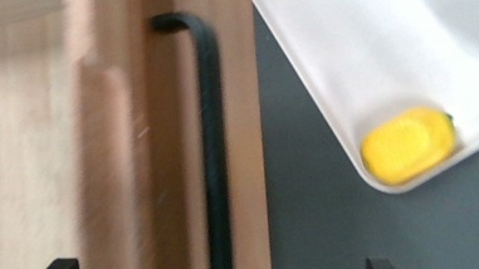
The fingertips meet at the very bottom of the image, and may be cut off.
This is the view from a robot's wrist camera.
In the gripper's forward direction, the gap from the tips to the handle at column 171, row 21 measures 72 mm.
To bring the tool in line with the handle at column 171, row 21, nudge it left.
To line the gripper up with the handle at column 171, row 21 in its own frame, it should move 25 mm left and 80 mm up.
